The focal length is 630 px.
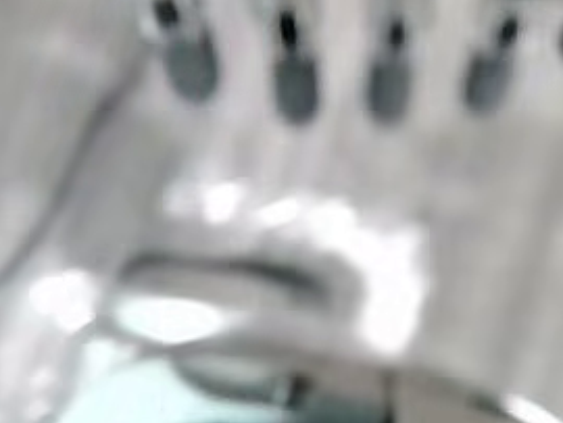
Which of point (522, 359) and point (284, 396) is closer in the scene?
point (284, 396)

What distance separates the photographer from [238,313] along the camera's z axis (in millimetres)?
597

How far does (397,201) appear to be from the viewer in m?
0.611

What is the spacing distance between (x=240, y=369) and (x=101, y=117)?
0.512 meters

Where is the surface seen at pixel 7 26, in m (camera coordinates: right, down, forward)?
(-0.240, -0.163, 0.577)

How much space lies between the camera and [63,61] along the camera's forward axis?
582 mm

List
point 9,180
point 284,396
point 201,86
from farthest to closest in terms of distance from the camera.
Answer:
point 9,180 > point 201,86 > point 284,396

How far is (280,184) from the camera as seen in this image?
60.1 centimetres

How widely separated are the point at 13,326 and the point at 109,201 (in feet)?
0.461

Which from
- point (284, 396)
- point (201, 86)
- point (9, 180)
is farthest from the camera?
point (9, 180)

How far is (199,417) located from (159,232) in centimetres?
49.6

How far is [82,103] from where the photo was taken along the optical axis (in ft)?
1.917

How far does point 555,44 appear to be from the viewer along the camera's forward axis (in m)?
0.619

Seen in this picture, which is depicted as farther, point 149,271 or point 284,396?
point 149,271

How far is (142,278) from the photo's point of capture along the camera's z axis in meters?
0.589

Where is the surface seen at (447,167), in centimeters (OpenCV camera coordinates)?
(16.5, -4.3, 61.4)

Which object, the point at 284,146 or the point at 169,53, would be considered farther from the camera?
the point at 284,146

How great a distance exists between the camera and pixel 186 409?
10.7cm

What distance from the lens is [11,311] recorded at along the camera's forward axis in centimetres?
57.9

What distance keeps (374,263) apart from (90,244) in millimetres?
266

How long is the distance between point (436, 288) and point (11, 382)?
40.6cm

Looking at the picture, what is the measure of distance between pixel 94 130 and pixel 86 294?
0.150m

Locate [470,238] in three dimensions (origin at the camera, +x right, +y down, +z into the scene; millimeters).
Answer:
(189, 27, 616)
